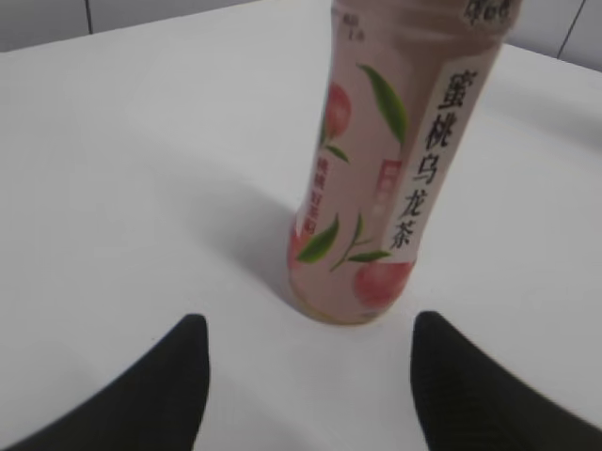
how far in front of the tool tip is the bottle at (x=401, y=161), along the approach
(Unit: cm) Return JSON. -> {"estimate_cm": 6.8}
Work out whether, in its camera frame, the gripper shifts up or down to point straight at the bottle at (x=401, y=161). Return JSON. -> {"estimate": "up"}
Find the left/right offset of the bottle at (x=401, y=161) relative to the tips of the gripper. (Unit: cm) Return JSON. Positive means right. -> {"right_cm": 3.4}
